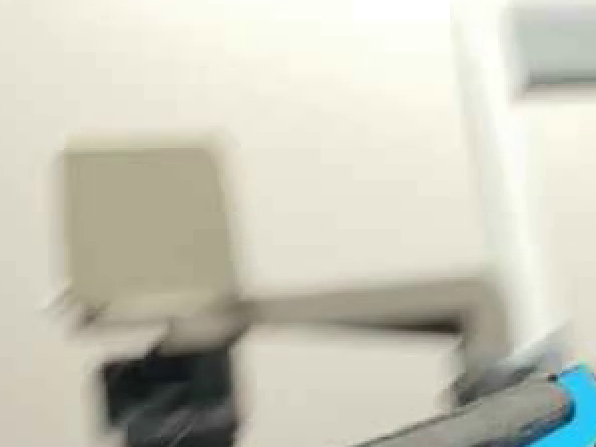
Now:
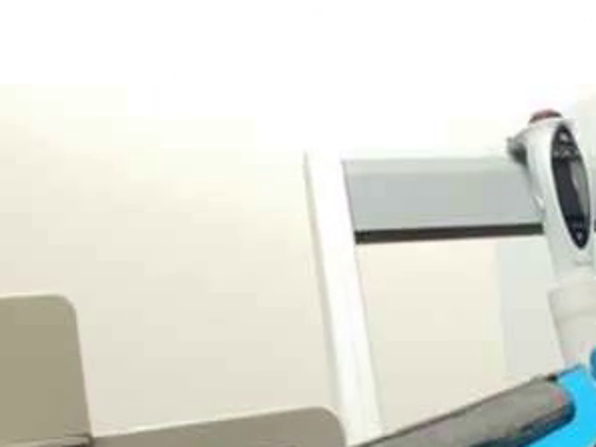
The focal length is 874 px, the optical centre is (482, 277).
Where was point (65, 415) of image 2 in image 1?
[213, 273]
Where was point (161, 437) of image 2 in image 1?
[317, 301]
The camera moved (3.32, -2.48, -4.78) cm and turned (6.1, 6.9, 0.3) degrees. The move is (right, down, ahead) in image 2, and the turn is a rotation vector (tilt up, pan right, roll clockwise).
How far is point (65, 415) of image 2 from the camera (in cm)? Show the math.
Match in image 1: (213, 273)
Lens distortion: small
With the camera's turn undone = (213, 273) rotated by (-6.1, -6.9, -0.3) degrees = (91, 370)
Parallax in y = 370 - 415 = -45 px
Pixels from centre = 370 - 277 = 93 px
Depth = (focal length × move down - pixels from centre × move ahead) / parallax = (874 × (-2.48) - 93 × (-4.78)) / (-45) = (-2167.52 - (-444.54)) / (-45) = -1722.98 / (-45) = 38.3 cm
